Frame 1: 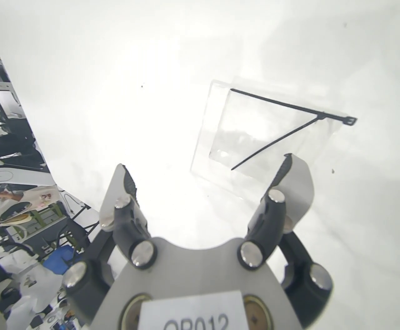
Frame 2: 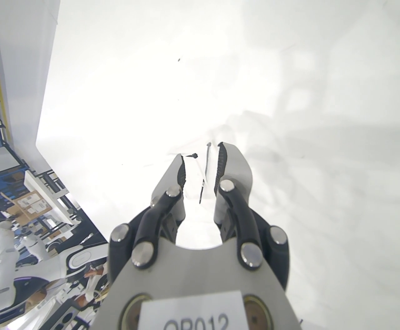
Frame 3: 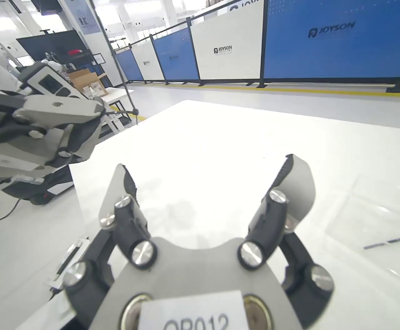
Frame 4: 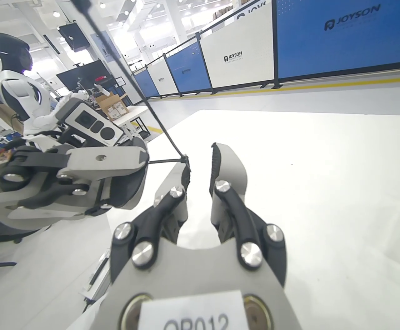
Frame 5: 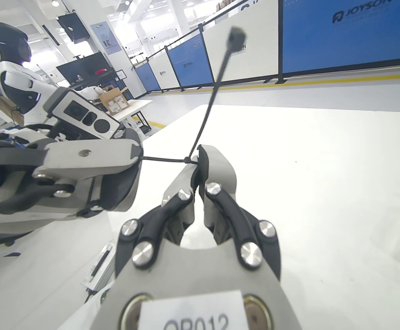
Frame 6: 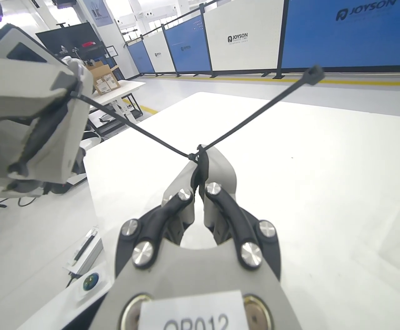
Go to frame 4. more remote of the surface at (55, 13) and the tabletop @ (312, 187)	surface at (55, 13)
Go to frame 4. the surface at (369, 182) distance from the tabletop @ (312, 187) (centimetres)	8
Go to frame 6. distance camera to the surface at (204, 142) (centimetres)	39
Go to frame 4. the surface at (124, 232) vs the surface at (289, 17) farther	surface at (289, 17)
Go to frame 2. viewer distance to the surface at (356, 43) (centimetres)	8
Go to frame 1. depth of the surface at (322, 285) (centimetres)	6
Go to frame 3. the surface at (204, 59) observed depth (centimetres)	279
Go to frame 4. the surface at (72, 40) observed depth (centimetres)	318
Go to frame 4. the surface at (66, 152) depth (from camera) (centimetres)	11
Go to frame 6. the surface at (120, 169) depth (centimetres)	39
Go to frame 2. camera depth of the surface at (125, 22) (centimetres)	15
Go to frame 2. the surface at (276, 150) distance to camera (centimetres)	13
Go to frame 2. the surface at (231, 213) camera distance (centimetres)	7
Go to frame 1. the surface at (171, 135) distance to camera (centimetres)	20
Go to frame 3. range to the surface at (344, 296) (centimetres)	15
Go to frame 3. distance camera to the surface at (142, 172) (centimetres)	38
